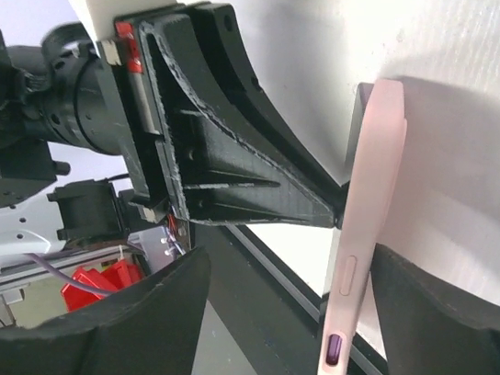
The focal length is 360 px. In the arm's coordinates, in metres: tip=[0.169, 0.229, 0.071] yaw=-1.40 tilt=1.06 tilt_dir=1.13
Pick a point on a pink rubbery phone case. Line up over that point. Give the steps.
Pink rubbery phone case: at (380, 141)
Where the gripper would land: (390, 220)
Gap right in the picture ≈ 0.041 m, after correcting for the viewing angle (in raw pixels, the point is left of the landing spot)
Gap up in the picture ≈ 0.052 m
Picture right, in the arm's axes = (cos(yaw), sin(yaw)) = (cos(-1.40), sin(-1.40)) = (0.170, -0.985)
Picture up, in the arm's axes = (-sin(yaw), cos(yaw)) = (0.985, 0.170)
Move = gap right · picture right + gap up · picture up = 0.041 · (0.170, -0.985) + 0.052 · (0.985, 0.170) = (0.058, -0.032) m
New position = tip + move = (0.169, 0.229) + (0.058, -0.032) = (0.227, 0.197) m
Distance to move = √(0.058² + (-0.032)²) = 0.066 m
Lined up before moving (within 0.02 m)? 0.066 ≥ 0.02, so no
